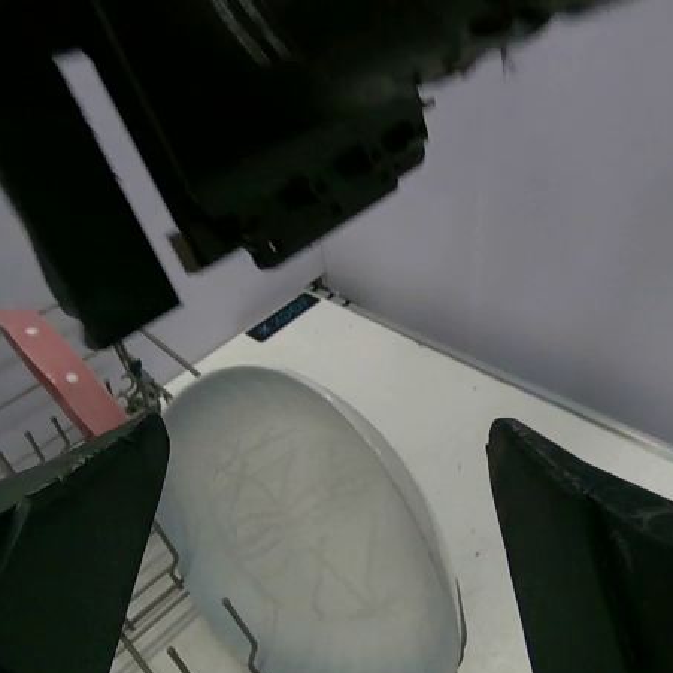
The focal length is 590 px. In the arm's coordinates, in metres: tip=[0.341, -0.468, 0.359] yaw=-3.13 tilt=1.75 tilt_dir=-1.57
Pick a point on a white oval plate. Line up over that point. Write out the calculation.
White oval plate: pixel (294, 515)
Where the gripper would land: (324, 429)
Error right in the image ~ -0.036 m
Error up in the image ~ 0.089 m, after correcting for the viewing angle (in raw pixels, the point is below the landing spot)
Image right, in the arm's axes = (cos(yaw), sin(yaw)) = (cos(-3.13), sin(-3.13)) = (-1.000, -0.012)
Image up, in the arm's axes = (-sin(yaw), cos(yaw)) = (0.012, -1.000)
Move = error right * image right + error up * image up = -0.036 * (-1.000, -0.012) + 0.089 * (0.012, -1.000) = (0.037, -0.089) m
Target = tip + move = (0.341, -0.468) + (0.037, -0.089) = (0.378, -0.557) m
Distance to move = sqrt(0.037**2 + (-0.089)**2) = 0.096 m
Already lined up (within 0.02 m)? 0.096 >= 0.02, so no
